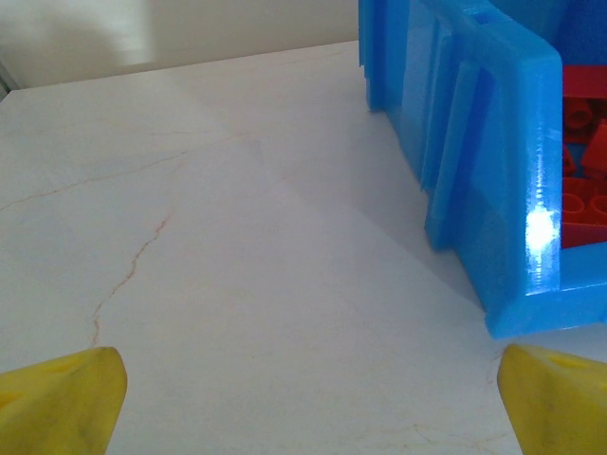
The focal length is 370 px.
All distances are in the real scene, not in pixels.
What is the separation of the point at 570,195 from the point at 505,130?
94 millimetres

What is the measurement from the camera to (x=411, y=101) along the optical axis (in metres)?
0.208

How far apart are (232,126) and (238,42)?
6.44 inches

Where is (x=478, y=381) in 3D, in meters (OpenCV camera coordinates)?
(0.070, 0.062, 0.149)

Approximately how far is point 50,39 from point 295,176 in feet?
1.092

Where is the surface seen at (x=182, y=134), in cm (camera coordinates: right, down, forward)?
(-9.6, -7.4, 29.5)

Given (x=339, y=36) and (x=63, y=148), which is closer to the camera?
(x=63, y=148)

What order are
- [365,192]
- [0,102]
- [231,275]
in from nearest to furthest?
[231,275] → [365,192] → [0,102]

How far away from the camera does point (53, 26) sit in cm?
37.4

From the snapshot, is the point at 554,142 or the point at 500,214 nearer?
the point at 554,142

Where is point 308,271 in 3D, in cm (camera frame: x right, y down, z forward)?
(0.2, 2.3, 19.4)

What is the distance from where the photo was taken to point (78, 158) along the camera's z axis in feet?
0.946

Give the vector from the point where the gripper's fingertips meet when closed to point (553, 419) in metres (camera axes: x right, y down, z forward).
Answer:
(0.048, 0.004, -0.020)

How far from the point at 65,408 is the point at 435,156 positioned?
158mm

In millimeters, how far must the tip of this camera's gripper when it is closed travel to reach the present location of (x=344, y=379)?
71

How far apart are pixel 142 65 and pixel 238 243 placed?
0.307m

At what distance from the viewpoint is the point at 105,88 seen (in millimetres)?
365

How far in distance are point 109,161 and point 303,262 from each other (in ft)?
0.600

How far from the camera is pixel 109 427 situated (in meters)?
0.089

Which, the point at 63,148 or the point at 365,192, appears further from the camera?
the point at 63,148

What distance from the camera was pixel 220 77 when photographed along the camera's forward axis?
1.160 feet

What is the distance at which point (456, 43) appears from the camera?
5.08 inches

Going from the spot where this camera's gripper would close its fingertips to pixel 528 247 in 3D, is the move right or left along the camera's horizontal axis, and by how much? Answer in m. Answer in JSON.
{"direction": "right", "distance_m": 0.066}

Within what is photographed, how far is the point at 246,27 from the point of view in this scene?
39.2 cm

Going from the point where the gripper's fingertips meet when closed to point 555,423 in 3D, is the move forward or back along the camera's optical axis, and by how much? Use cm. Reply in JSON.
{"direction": "back", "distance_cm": 2.0}

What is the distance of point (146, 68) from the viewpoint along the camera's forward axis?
0.413m

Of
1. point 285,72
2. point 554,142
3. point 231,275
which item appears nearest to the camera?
point 554,142
